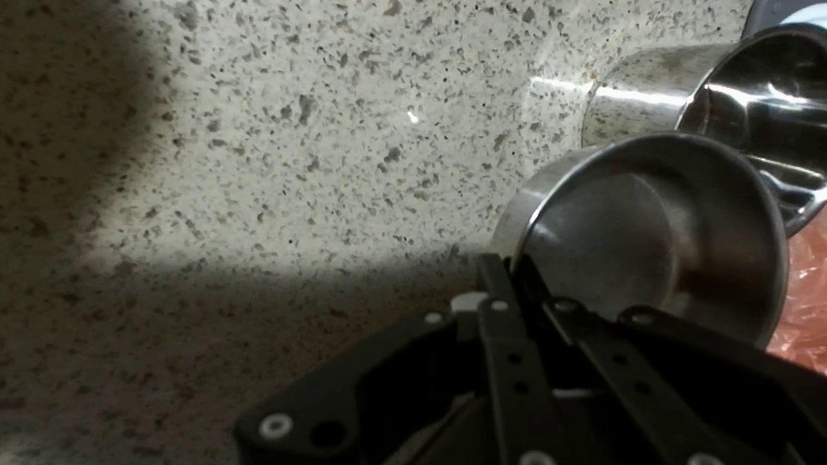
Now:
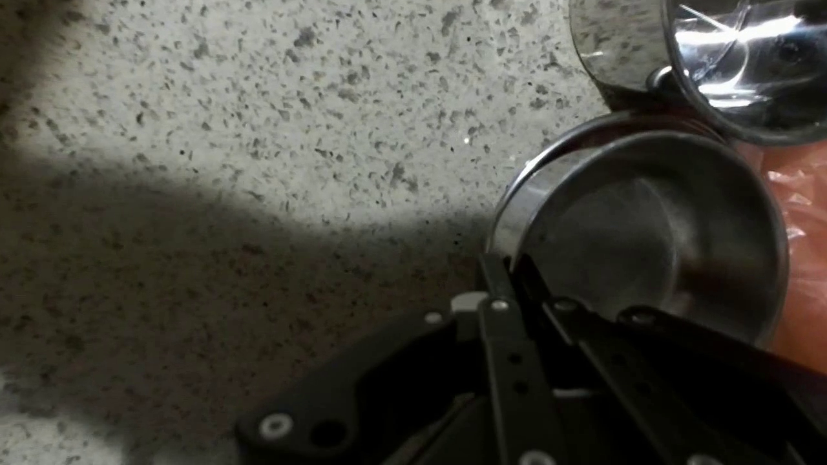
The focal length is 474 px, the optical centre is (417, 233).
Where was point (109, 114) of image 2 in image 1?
[237, 215]
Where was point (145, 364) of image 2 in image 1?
[242, 406]
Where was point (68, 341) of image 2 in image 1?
[183, 391]
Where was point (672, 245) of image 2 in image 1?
moved
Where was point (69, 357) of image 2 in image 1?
[182, 403]
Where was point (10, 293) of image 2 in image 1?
[140, 355]
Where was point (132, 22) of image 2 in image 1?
[263, 147]
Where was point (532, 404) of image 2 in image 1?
on the gripper
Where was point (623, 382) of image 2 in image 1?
on the gripper
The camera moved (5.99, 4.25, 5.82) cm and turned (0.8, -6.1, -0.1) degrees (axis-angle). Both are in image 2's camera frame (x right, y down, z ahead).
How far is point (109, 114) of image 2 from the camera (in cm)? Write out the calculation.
Same point in image 1: (237, 215)
Lens distortion: small
Corrected for the turn = (237, 215) rotated by (-0.8, 6.1, 0.1) degrees = (293, 222)
Parallax in x = 293 - 109 = 184 px
Pixels from centre = 293 - 417 = -124 px
Depth = (focal length * move right - pixels from centre * move ahead) / parallax = (474 * 5.99 - (-124) * 5.82) / 184 = (2839.26 - (-721.68)) / 184 = 3560.94 / 184 = 19.4 cm
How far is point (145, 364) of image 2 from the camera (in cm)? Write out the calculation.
Same point in image 1: (242, 406)
Lens distortion: small
Corrected for the turn = (242, 406) rotated by (-0.8, 6.1, 0.1) degrees = (296, 407)
Parallax in x = 296 - 145 = 151 px
Pixels from centre = 296 - 417 = -121 px
Depth = (focal length * move right - pixels from centre * move ahead) / parallax = (474 * 5.99 - (-121) * 5.82) / 151 = (2839.26 - (-704.22)) / 151 = 3543.48 / 151 = 23.5 cm
